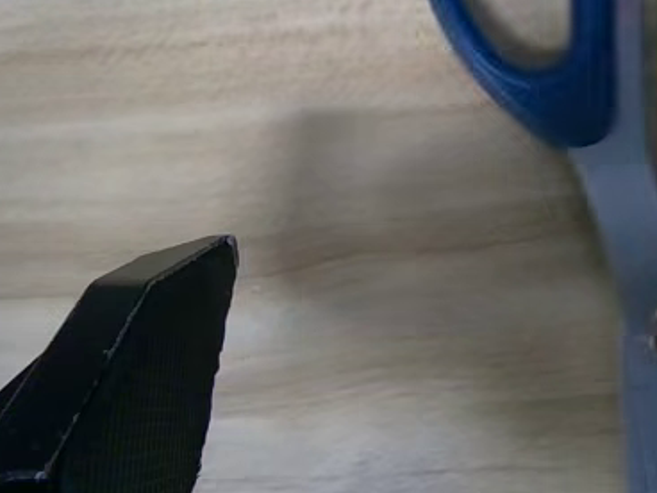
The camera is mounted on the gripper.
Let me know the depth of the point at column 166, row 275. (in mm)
82
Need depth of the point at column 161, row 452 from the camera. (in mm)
79
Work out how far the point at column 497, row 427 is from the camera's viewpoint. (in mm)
115
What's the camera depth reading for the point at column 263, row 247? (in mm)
126
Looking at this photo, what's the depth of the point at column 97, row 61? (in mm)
135
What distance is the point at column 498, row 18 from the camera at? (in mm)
116
